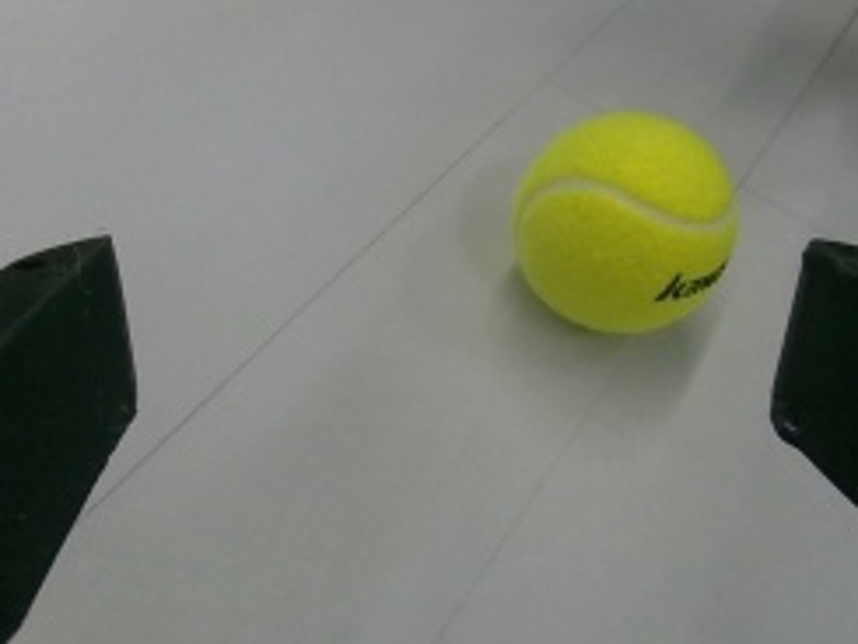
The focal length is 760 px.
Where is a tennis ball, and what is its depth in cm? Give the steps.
Position in the image: (625, 215)
Edges: (516, 222), (737, 222)
Size in pixels = 737 - 516 = 221 px
Physical size ≈ 6.2 cm
Depth = focal length × physical size / size in pixels = 760 × 6.2 / 221 = 21.3 cm
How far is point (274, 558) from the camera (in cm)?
19.8
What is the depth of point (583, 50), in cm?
34.4
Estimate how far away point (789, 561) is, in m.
0.215
